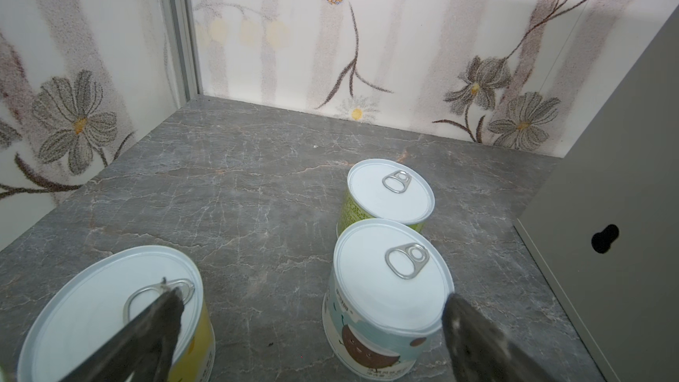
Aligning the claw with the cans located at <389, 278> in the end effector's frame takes 5.0 centimeters right and 5.0 centimeters down.
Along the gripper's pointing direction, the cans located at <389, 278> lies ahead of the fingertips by 5.1 centimeters.
